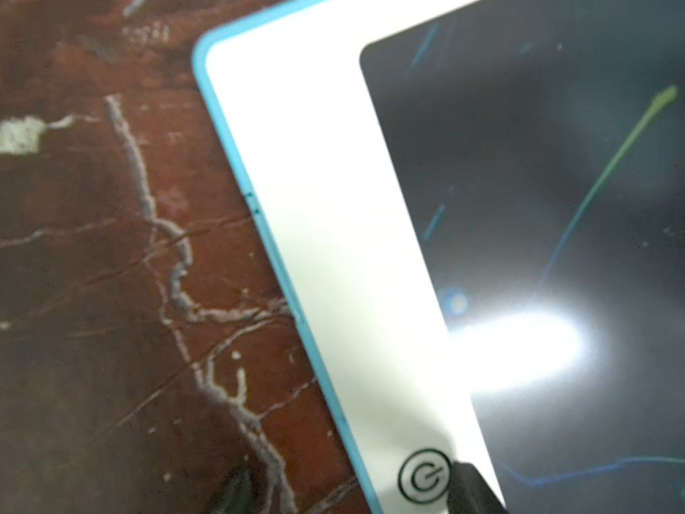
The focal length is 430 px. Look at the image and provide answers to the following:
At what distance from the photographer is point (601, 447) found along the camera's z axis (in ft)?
0.350

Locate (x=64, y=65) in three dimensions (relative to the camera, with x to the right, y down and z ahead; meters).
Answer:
(-0.052, -0.034, 0.081)

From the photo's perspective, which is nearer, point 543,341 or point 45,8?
point 45,8

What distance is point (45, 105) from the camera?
3.21 inches

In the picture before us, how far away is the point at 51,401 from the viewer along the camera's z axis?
0.301 feet

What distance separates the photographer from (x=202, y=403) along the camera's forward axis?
95mm

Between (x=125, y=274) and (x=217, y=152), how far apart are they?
0.097 ft

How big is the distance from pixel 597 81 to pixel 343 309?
0.071 metres

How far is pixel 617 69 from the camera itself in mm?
89

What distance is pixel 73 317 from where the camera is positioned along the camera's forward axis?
0.089 meters

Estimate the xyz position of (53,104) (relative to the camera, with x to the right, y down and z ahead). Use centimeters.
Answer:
(-5.4, -2.7, 8.2)

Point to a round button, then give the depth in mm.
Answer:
(422, 477), 103 mm

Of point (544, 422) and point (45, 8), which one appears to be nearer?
point (45, 8)

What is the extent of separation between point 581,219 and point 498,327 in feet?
0.095

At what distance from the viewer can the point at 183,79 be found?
0.083 m

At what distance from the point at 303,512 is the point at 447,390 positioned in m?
0.042

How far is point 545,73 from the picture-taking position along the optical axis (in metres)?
0.088

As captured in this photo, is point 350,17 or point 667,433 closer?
point 350,17
